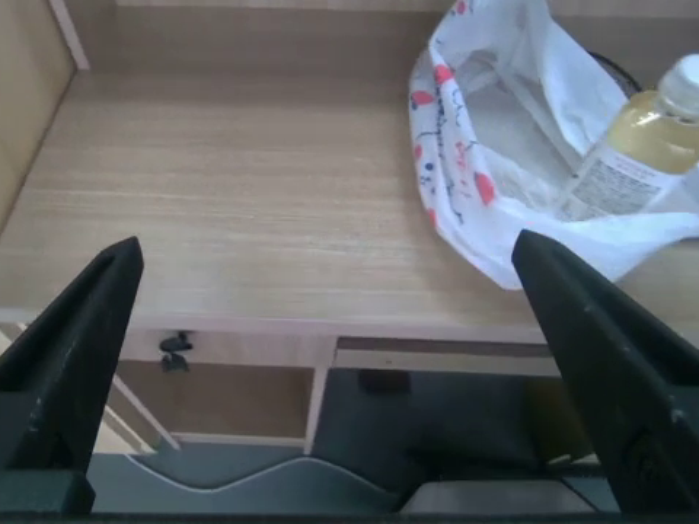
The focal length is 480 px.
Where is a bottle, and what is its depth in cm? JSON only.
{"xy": [661, 136], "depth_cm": 31.3}
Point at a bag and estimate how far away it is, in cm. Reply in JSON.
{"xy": [519, 101], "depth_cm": 52.8}
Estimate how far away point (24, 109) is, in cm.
46.6
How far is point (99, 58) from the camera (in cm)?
57.4
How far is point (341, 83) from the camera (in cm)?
55.6
